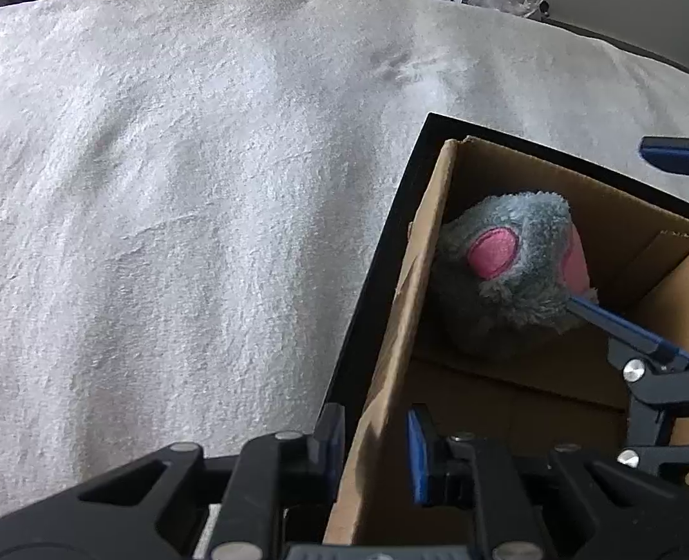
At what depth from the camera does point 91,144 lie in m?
0.335

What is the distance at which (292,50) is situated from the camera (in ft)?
1.325

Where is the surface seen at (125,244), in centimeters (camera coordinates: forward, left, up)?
(28.5, 14.1, 2.4)

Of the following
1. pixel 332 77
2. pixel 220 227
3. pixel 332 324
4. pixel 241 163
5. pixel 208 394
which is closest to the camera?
pixel 208 394

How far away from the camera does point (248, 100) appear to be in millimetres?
363

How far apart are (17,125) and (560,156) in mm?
458

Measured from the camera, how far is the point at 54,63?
15.64 inches

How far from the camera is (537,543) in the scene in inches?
2.27

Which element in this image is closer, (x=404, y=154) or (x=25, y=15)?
(x=404, y=154)

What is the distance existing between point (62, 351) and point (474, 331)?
22.6cm

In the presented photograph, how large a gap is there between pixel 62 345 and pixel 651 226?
0.328 m

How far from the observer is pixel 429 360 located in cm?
23.5

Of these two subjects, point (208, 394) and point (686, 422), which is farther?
point (208, 394)

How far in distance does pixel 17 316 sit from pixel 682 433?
14.80 inches

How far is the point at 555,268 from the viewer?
0.183 meters

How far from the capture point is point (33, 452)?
209mm

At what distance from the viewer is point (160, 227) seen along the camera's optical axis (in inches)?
11.53

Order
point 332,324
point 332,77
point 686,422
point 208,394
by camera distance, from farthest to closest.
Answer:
point 332,77, point 332,324, point 208,394, point 686,422

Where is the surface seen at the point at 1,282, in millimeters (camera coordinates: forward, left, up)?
(268, 236, 1)

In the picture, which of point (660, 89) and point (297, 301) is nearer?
point (297, 301)

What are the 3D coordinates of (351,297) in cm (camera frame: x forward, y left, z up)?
(26.8, -0.4, -1.0)

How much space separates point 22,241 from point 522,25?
532 mm

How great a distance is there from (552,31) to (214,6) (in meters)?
0.379
